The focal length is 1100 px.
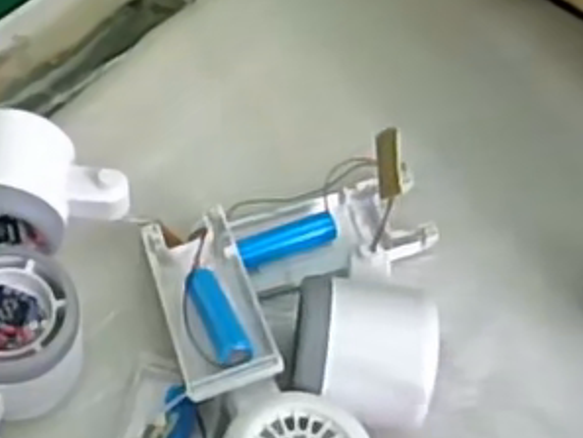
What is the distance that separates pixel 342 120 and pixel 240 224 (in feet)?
0.276

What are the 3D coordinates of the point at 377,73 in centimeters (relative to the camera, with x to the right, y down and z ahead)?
(4.4, -7.6, 58.8)

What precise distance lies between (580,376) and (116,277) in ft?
0.673

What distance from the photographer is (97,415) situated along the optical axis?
18.04 inches

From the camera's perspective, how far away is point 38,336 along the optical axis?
0.427 meters

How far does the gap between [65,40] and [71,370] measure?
0.647 ft

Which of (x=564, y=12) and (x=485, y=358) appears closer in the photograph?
(x=485, y=358)

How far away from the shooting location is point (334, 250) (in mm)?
509

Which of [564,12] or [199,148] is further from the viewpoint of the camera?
[564,12]

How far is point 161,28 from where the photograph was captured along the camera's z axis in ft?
1.916

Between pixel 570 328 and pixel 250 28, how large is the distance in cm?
22.3

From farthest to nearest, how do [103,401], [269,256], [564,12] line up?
[564,12]
[269,256]
[103,401]

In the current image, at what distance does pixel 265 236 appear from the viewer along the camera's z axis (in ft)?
1.686

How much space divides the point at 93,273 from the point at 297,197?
0.102 metres

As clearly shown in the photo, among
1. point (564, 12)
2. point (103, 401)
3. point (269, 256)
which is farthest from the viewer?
point (564, 12)

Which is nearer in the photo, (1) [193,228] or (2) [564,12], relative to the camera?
(1) [193,228]

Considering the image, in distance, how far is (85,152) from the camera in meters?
0.529

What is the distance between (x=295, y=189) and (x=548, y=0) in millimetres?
196

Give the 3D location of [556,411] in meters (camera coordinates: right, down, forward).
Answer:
(0.111, 0.082, 0.491)

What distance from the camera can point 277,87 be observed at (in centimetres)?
56.9

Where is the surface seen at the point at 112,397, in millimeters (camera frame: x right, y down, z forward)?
(-76, 76, 463)

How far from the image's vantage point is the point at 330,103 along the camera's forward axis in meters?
0.569

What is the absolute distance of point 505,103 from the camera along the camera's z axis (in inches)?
22.99
